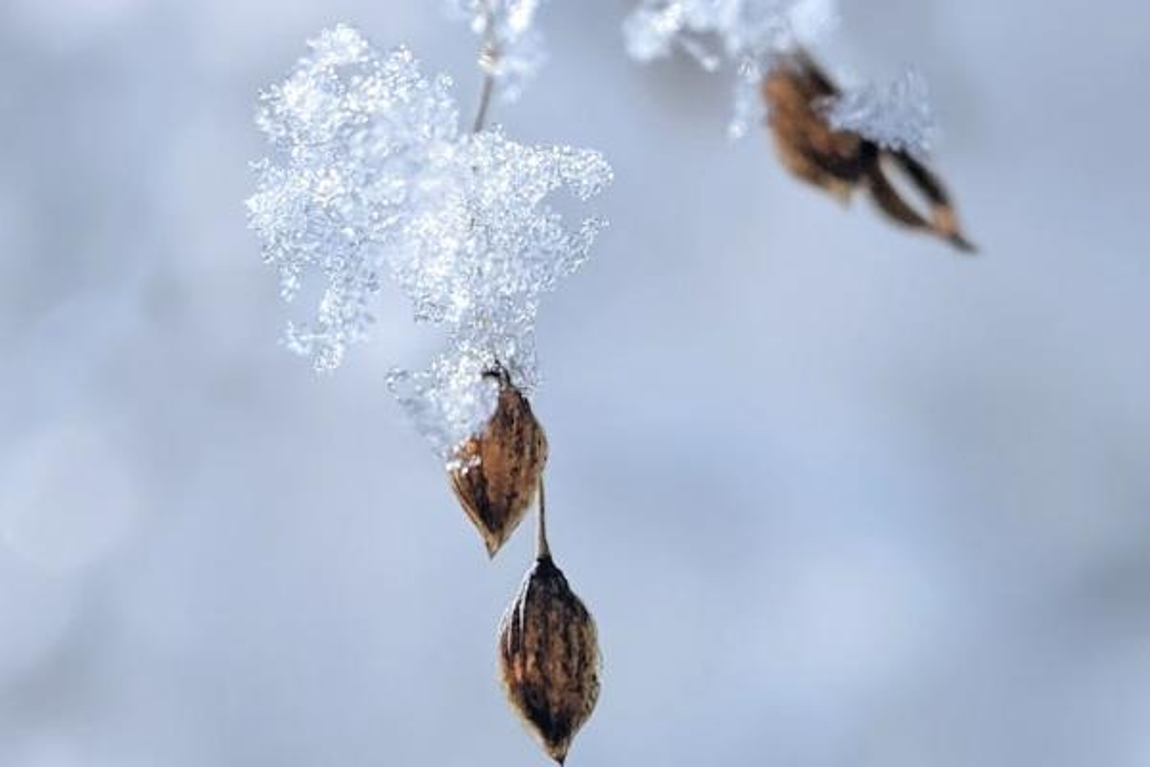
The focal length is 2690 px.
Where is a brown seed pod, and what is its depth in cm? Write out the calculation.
Location: (848, 152)
Edge pixels: (763, 83), (972, 252)
Span in pixels = √((972 - 763)² + (252 - 83)²) = 269 px
Physical span ≈ 1.3 cm
Depth = focal length × physical span / span in pixels = 2690 × 1.3 / 269 = 13.0 cm
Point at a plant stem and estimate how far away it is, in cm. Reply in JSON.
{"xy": [541, 528], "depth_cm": 13.3}
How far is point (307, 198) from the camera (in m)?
0.13
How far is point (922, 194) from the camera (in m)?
0.13
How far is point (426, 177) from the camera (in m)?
0.13
